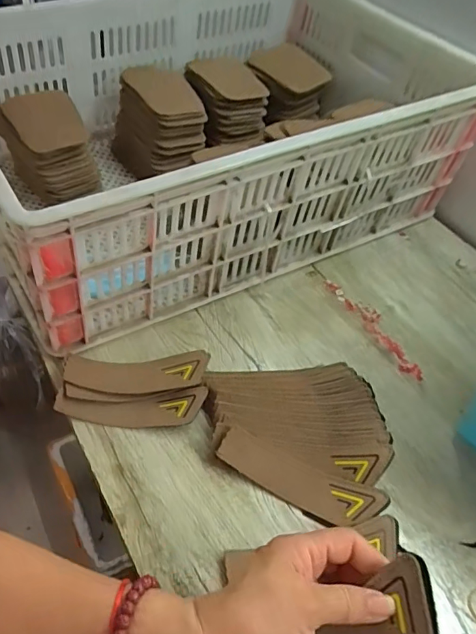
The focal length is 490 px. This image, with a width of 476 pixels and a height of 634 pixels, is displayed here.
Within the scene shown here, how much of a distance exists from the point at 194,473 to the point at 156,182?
0.268m

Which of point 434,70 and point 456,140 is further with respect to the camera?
point 434,70

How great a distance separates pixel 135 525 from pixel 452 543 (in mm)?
285

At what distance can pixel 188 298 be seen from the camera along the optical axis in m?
0.601

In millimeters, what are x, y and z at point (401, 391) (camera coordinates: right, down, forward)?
(175, 87, 567)

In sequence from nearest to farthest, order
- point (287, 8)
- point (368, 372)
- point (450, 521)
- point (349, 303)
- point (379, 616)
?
1. point (379, 616)
2. point (450, 521)
3. point (368, 372)
4. point (349, 303)
5. point (287, 8)

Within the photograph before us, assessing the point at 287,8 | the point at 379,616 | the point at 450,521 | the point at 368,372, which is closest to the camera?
the point at 379,616

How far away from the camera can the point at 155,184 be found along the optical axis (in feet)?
1.439

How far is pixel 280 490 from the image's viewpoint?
45.0 cm

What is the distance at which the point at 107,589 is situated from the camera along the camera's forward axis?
0.260 meters

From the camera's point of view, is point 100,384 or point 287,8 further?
point 287,8

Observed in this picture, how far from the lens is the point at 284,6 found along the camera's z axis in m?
0.919

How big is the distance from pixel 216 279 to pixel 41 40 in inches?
16.70

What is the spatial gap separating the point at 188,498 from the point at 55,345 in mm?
219

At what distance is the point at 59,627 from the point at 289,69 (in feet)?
2.888

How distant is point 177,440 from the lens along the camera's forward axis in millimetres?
471

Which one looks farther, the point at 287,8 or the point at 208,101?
the point at 287,8

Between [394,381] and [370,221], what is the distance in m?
0.253

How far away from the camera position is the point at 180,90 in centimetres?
92.2

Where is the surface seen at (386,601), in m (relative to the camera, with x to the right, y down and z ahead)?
(0.085, 0.167, 0.280)

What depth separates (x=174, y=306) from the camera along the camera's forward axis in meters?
0.591

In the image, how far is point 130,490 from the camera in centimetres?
42.7

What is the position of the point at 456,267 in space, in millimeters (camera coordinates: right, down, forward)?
(289, -59, 735)
